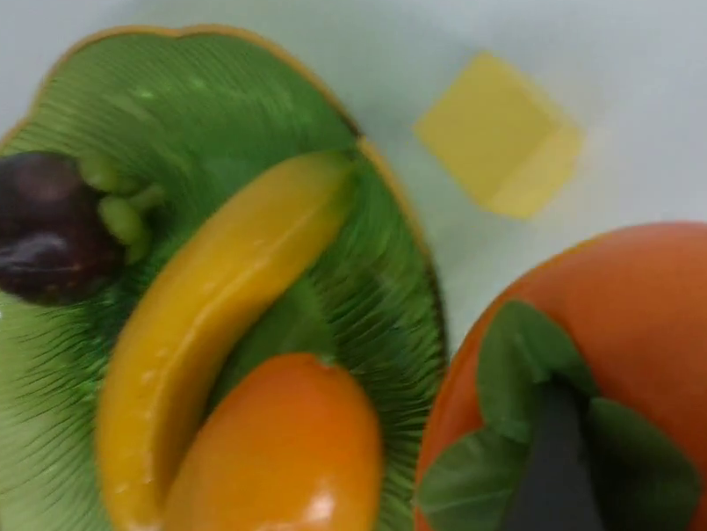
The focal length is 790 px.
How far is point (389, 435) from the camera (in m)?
0.274
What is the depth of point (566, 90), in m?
0.261
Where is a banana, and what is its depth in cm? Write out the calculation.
Position in the image: (258, 243)
Opposite edges: (103, 501), (303, 155)
Span in the image = sqrt((303 - 103)**2 + (501 - 155)**2) = 400 px
Physical span ~ 14.9 cm
Depth = focal length * physical span / span in the image = 790 * 14.9 / 400 = 29.4 cm
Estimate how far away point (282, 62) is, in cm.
26.5
